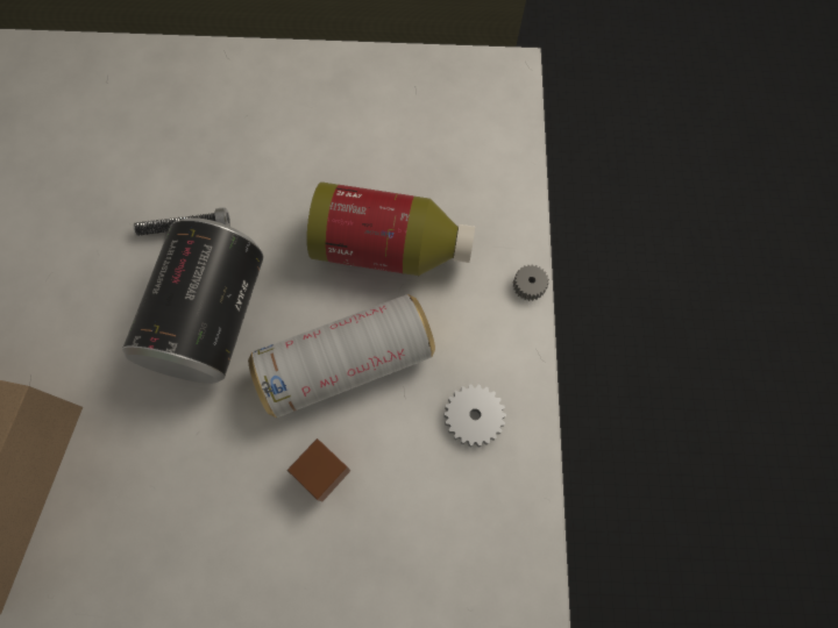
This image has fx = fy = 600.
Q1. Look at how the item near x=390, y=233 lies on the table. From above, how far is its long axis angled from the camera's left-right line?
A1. ~9°

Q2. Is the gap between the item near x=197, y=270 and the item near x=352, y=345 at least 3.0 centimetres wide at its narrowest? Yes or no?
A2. No

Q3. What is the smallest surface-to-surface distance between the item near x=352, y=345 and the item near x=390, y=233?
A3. ~2.0 centimetres

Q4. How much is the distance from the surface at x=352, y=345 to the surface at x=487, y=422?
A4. ~12.1 centimetres

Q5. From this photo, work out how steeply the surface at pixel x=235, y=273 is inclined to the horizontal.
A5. ~56°

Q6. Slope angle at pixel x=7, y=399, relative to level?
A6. ~0°

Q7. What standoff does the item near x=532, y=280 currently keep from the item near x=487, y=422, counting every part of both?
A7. ~8.5 centimetres

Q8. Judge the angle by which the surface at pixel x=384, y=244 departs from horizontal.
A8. ~46°

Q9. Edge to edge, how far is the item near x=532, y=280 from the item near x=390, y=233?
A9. ~4.1 centimetres

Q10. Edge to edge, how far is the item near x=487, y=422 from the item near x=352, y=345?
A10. ~3.2 centimetres

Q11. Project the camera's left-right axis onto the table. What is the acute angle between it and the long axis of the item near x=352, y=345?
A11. ~22°

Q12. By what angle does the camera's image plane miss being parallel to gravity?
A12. ~70°

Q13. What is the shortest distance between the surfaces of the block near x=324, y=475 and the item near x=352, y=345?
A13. ~2.7 centimetres

